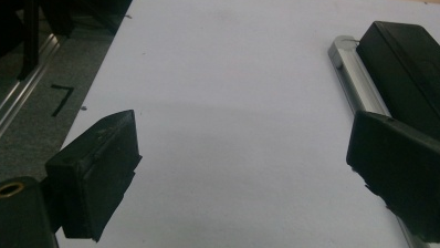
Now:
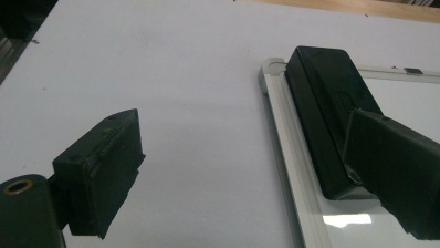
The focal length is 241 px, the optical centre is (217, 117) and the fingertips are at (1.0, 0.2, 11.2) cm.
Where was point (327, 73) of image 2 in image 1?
[408, 44]
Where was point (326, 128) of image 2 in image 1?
[416, 89]
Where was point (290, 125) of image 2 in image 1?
[369, 92]
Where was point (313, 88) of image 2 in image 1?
[397, 55]
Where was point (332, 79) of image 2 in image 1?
[413, 49]
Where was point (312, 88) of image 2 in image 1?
[396, 55]
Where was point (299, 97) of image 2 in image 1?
[378, 66]
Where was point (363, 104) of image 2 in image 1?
out of view
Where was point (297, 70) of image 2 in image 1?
[376, 41]
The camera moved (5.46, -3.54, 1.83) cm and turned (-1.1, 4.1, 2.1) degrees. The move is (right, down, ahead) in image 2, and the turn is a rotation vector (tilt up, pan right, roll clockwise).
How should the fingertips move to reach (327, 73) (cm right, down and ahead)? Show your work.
Match in image 1: (408, 44)
Lens distortion: small
With the camera's turn undone = (408, 44) rotated by (1.1, -4.1, -2.1) degrees = (380, 36)
Parallax in x = 380 - 327 = 53 px
Pixels from centre = 380 - 217 = 163 px
Depth = (focal length × move right - pixels from centre × move ahead) / parallax = (241 × 5.46 - 163 × 1.83) / 53 = (1315.86 - 298.29) / 53 = 1017.57 / 53 = 19.2 cm
Right of the camera = (x - centre x) × depth / focal length = (327 - 217) × 19.2 / 241 = 8.8 cm
Down from the camera = (y - centre y) × depth / focal length = (73 - 117) × 19.2 / 241 = -3.5 cm
From the fingertips = (right, down, depth) - fingertips = (8.8, -3.5, 19.2) - (1.0, 0.2, 11.2) = (7.8, -3.7, 8.0) cm
Between the fingers? no
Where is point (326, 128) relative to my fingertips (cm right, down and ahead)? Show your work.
Match in image 1: (416, 89)
Lens distortion: small
With the camera's turn undone = (416, 89) rotated by (1.1, -4.1, -2.1) degrees = (388, 79)
Parallax in x = 388 - 326 = 62 px
Pixels from centre = 388 - 217 = 171 px
Depth = (focal length × move right - pixels from centre × move ahead) / parallax = (241 × 5.46 - 171 × 1.83) / 62 = (1315.86 - 312.93) / 62 = 1002.93 / 62 = 16.2 cm
Right of the camera = (x - centre x) × depth / focal length = (326 - 217) × 16.2 / 241 = 7.3 cm
Down from the camera = (y - centre y) × depth / focal length = (128 - 117) × 16.2 / 241 = 0.7 cm
From the fingertips = (right, down, depth) - fingertips = (7.3, 0.7, 16.2) - (1.0, 0.2, 11.2) = (6.3, 0.5, 5.0) cm
Between the fingers? no
